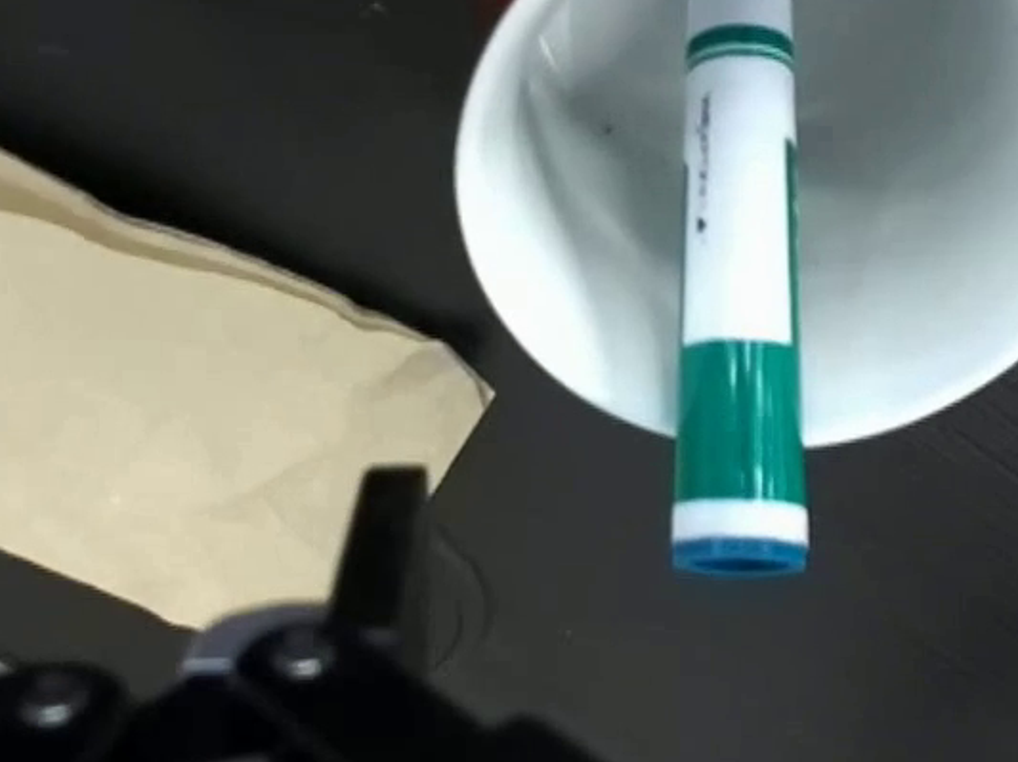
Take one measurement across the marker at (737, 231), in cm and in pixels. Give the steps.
Real span ≈ 1.6 cm
Edge pixels: (686, 231), (799, 231)
Span in the image = 799 - 686 = 113 px
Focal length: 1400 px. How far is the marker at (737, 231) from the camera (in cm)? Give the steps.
Distance = focal length * real span / span in the image = 1400 * 1.6 / 113 = 19.8 cm
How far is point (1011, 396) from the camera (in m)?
0.33
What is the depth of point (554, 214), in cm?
21.8
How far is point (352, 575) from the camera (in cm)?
13.0
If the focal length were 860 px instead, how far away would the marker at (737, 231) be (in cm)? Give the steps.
Distance = focal length * real span / span in the image = 860 * 1.6 / 113 = 12.2 cm
